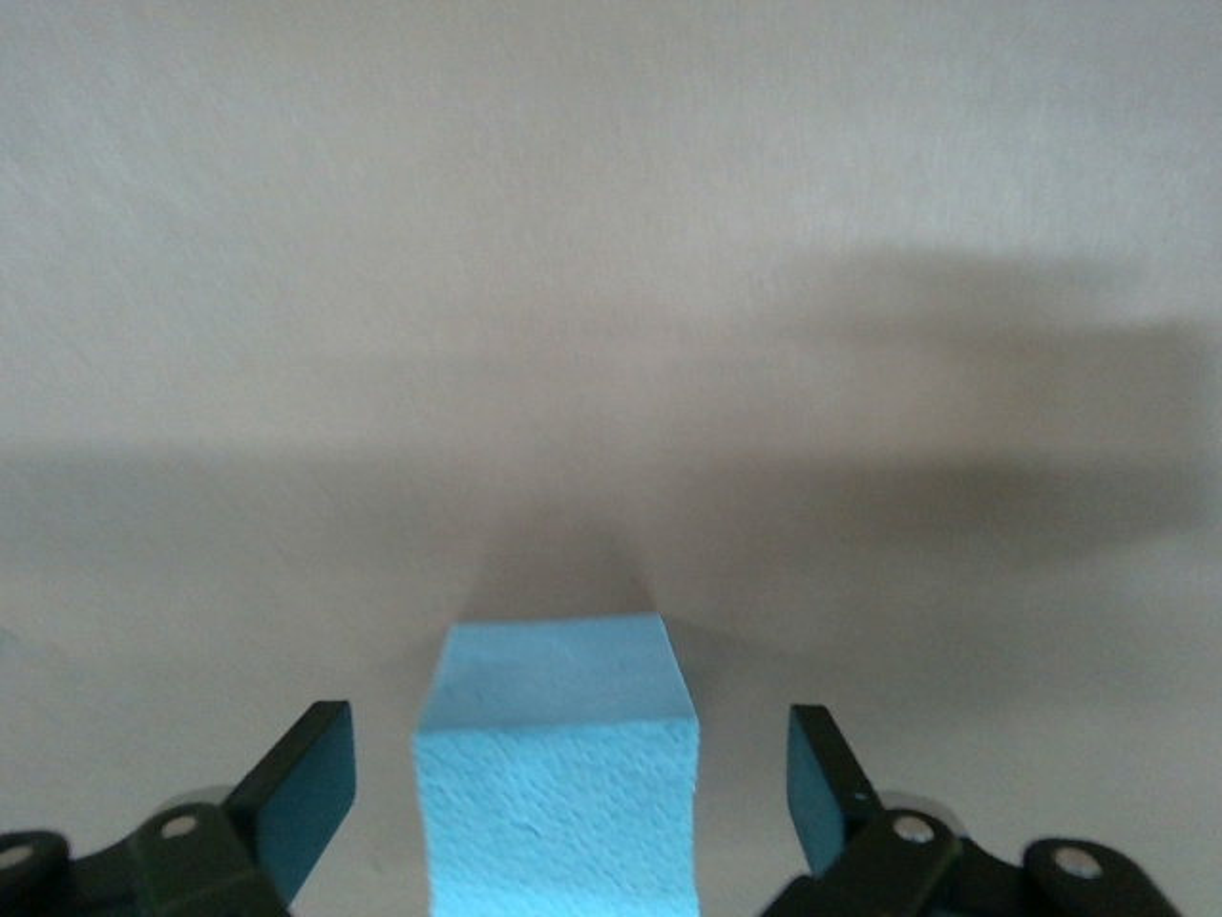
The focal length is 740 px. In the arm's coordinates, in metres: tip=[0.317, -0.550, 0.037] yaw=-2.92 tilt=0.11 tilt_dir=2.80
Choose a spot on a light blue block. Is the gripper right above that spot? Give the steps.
Light blue block: pixel (554, 767)
Going straight down, the gripper lands at: (570, 746)
Error right in the image ≈ -0.004 m
Error up in the image ≈ 0.004 m
Image right, in the arm's axes = (cos(yaw), sin(yaw)) = (cos(-2.92), sin(-2.92)) = (-0.976, -0.220)
Image up, in the arm's axes = (-sin(yaw), cos(yaw)) = (0.220, -0.976)
Move = error right × image right + error up × image up = -0.004 × (-0.976, -0.220) + 0.004 × (0.220, -0.976) = (0.005, -0.003) m
New position = tip + move = (0.317, -0.550) + (0.005, -0.003) = (0.322, -0.553) m
Distance to move = √(0.005² + (-0.003)²) = 0.006 m
Lined up (within 0.02 m)? 0.006 < 0.02, so yes
